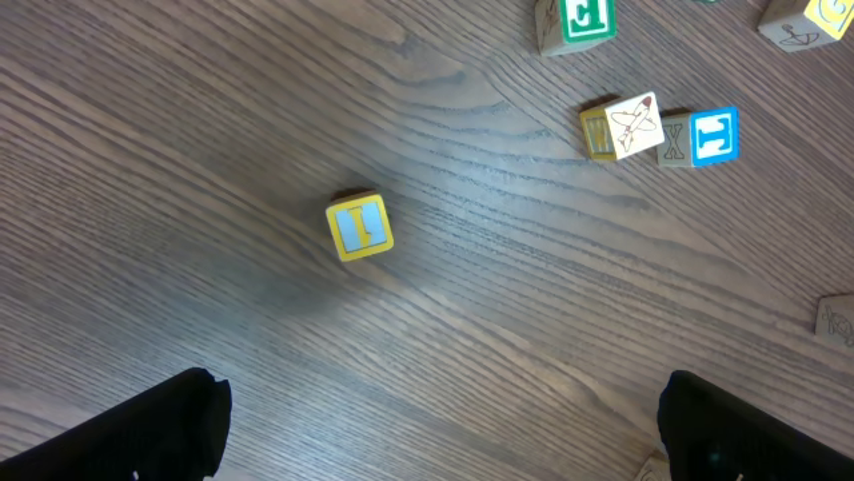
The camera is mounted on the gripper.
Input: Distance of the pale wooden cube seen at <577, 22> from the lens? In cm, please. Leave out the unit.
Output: 22.2
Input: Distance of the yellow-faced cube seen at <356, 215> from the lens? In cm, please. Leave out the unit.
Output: 22.4
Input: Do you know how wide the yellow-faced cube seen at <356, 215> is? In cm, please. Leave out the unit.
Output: 2.9
